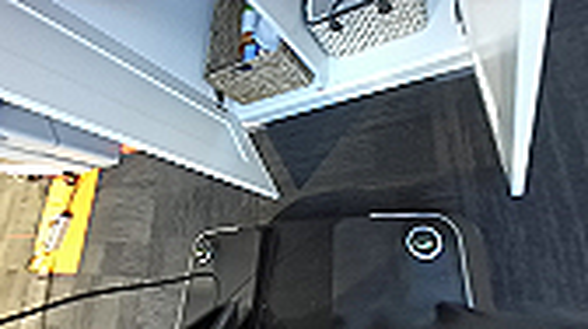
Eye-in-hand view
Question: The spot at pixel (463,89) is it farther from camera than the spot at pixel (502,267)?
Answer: Yes

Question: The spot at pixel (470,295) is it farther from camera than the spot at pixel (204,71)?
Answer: No

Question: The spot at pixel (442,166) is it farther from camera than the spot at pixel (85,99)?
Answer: Yes

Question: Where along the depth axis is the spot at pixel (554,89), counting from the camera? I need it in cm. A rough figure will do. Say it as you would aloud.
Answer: Seventy-two centimetres

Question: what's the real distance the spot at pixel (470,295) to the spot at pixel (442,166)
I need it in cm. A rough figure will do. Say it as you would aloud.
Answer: Forty-two centimetres

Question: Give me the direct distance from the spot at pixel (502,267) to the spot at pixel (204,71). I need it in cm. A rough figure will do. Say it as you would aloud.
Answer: One hundred three centimetres

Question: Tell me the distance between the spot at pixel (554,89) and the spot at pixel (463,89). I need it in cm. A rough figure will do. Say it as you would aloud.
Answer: Nineteen centimetres

